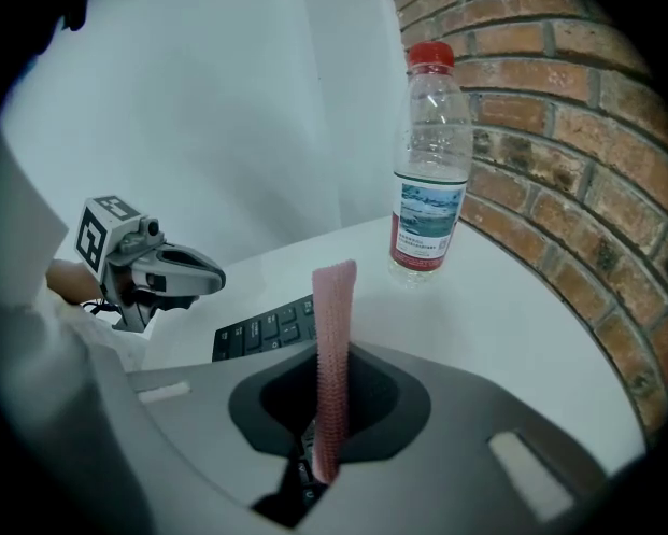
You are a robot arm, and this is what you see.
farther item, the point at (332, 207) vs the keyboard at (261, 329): The point at (332, 207).
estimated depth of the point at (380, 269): 21.5 cm.
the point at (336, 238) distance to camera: 28.8 cm.
